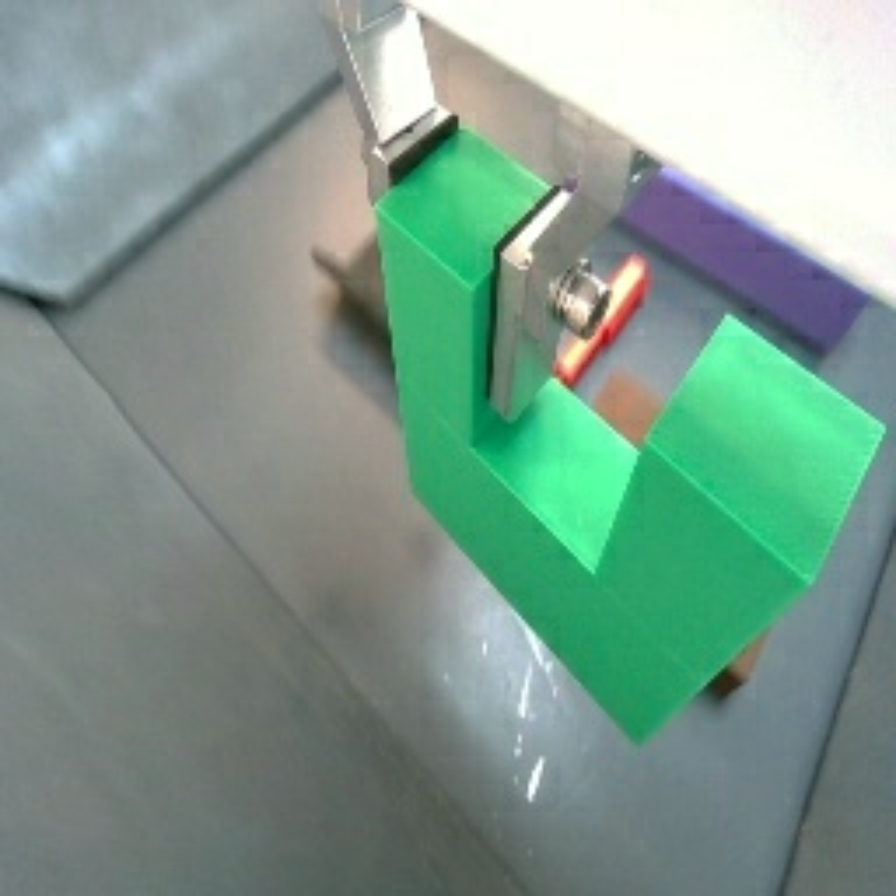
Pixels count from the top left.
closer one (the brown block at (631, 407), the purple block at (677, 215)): The brown block.
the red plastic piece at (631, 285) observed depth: 16 inches.
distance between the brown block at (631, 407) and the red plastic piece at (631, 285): 7 inches.
